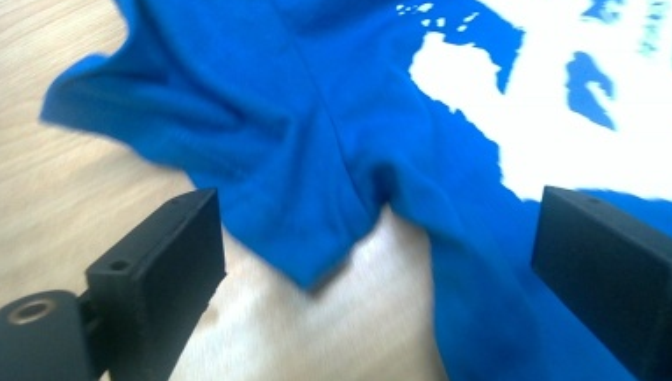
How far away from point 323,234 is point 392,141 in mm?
37

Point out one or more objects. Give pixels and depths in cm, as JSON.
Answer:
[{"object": "shirt", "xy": [332, 132], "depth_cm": 13.2}]

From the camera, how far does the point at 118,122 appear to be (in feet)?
0.447

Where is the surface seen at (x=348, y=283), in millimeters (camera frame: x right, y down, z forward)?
(4, 30, 124)

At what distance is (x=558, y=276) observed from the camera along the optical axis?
0.087m

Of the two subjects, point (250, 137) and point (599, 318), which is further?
point (250, 137)

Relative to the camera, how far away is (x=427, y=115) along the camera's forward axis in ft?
0.429

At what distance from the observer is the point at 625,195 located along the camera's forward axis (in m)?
0.112

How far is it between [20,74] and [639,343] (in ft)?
0.761

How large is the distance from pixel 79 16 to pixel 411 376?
209 millimetres

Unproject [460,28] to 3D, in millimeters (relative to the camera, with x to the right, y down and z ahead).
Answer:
(49, -64, 148)

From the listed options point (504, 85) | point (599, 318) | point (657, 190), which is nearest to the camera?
point (599, 318)

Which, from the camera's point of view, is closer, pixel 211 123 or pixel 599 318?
pixel 599 318

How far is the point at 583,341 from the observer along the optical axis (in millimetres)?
96

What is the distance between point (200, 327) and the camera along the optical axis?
123 millimetres

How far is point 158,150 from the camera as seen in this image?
0.444 feet

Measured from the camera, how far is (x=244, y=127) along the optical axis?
13.5cm

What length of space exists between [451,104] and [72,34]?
6.81 inches
